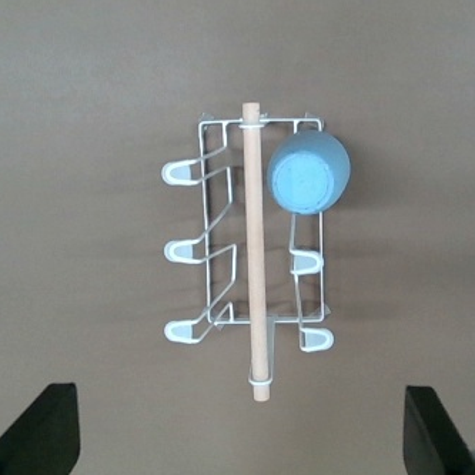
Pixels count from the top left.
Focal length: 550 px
In the wrist camera frame, the gripper points at the pale bare wooden dowel by going up.
